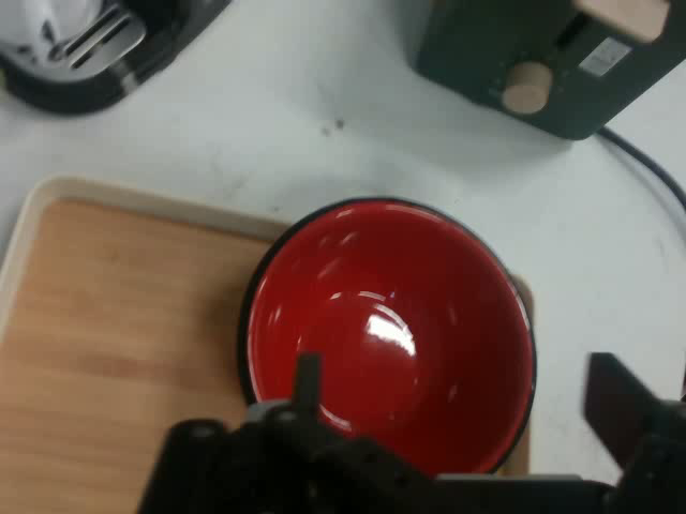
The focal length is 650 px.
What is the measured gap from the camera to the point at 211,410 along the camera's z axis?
0.358 meters

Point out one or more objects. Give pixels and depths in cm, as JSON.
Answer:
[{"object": "red bowl", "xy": [390, 327], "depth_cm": 38.9}, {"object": "tray", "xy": [97, 331], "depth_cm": 35.5}]

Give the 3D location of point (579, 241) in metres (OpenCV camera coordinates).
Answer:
(0.163, -0.010, 0.453)

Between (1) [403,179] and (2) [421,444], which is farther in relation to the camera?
(1) [403,179]

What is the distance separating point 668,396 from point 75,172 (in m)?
0.402

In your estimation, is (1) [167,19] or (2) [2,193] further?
(1) [167,19]

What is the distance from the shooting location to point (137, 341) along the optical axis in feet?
1.177

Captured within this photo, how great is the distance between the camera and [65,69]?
37.0 cm

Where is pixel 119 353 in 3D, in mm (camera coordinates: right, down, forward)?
(-122, 53, 355)

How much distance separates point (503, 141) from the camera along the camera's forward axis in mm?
460

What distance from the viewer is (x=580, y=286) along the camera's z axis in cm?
44.3

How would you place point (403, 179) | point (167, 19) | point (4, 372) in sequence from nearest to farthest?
point (4, 372) → point (167, 19) → point (403, 179)

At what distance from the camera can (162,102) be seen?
40.5 cm

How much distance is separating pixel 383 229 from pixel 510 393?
11.2 centimetres

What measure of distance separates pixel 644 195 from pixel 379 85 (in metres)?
0.210

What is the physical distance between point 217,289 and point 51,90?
0.147 meters

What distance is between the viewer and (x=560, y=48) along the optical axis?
0.388 m

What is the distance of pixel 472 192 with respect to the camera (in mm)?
443
